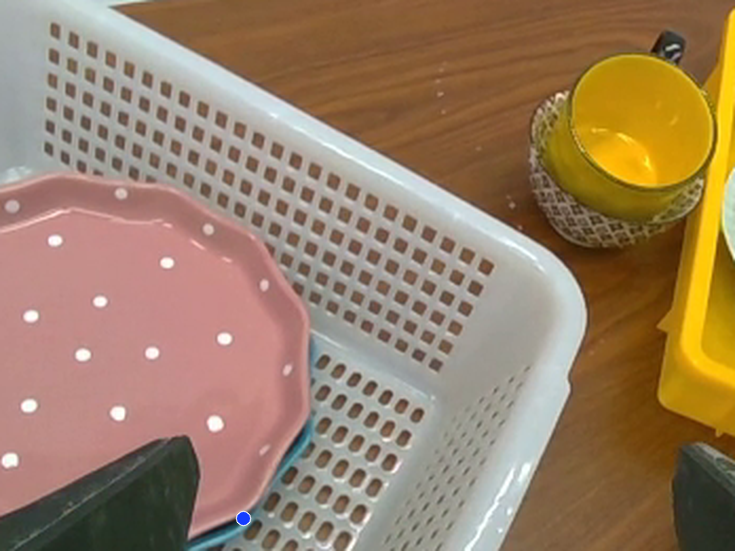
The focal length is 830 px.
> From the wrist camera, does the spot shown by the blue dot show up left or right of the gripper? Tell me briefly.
Looks like left.
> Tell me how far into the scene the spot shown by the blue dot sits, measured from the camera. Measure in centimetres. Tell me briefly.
It's roughly 35.2 centimetres from the lens.
